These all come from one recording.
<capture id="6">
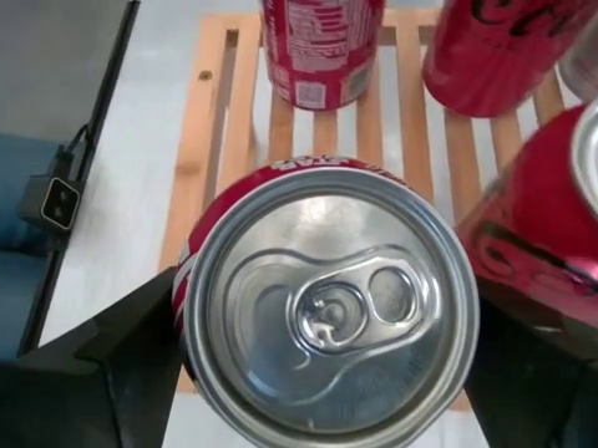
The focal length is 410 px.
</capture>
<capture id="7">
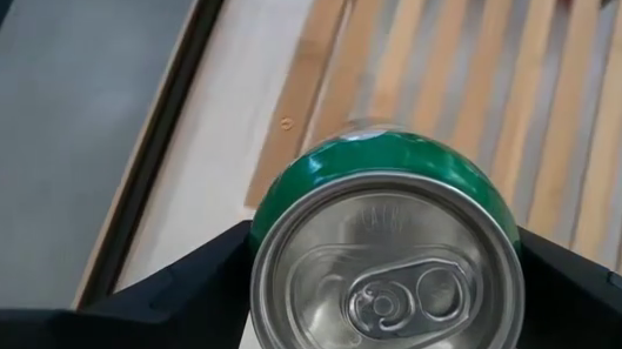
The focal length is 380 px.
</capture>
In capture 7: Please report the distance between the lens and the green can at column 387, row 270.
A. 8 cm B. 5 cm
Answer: A.
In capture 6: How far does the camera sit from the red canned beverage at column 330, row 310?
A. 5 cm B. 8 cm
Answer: B.
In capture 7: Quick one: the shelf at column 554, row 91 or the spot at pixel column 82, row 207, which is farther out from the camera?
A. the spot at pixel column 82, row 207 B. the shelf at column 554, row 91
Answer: A.
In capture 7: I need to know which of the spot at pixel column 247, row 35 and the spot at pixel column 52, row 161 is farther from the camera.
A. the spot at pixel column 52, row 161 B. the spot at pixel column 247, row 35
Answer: A.
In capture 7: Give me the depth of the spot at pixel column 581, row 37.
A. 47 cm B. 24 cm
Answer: B.
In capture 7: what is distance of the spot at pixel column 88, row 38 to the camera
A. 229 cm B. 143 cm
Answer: B.
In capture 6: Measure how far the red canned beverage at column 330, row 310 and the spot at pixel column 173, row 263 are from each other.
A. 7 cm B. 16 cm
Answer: B.
